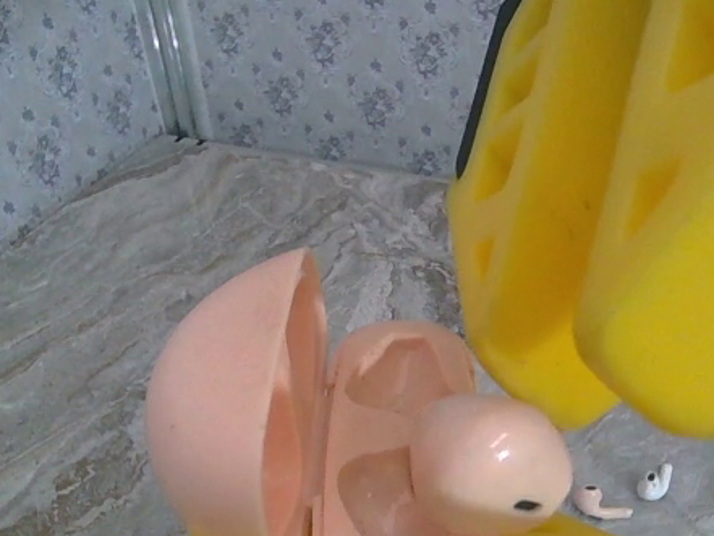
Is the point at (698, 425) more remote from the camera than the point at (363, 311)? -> No.
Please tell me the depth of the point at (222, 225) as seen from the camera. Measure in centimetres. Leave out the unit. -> 58.0
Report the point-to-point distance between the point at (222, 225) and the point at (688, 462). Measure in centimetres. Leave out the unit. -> 41.4
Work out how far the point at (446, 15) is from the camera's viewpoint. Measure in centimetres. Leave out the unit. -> 60.3
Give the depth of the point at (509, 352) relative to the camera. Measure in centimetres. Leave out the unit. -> 6.0
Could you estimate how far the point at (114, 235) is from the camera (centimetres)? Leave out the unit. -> 57.2
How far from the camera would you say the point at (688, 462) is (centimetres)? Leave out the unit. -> 37.1
